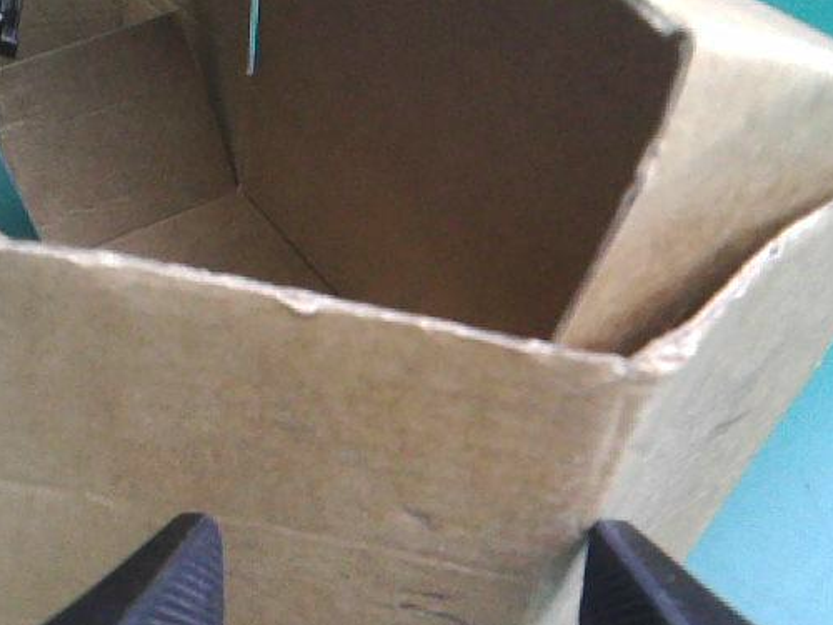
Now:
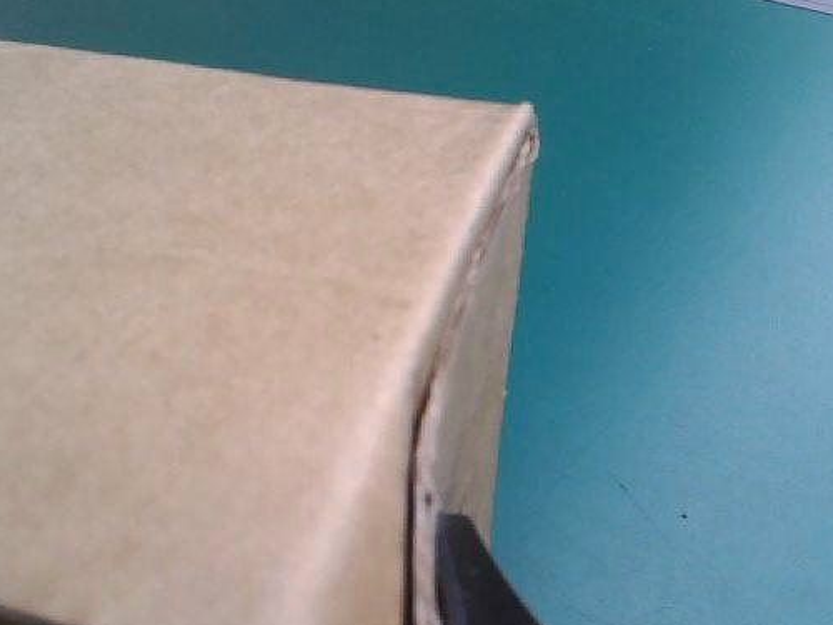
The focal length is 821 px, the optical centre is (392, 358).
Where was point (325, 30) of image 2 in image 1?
out of view
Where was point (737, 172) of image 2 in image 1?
out of view
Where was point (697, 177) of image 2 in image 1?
out of view
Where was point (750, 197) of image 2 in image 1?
out of view
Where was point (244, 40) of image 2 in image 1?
out of view
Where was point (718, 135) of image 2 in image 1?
out of view
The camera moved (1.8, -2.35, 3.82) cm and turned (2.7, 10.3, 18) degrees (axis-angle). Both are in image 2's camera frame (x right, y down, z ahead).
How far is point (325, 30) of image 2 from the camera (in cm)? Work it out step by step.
In image 1: out of view, so can't triangulate
Depth ≈ 51.8 cm
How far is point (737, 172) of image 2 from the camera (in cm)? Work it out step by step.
In image 1: out of view, so can't triangulate
Depth ≈ 39.9 cm
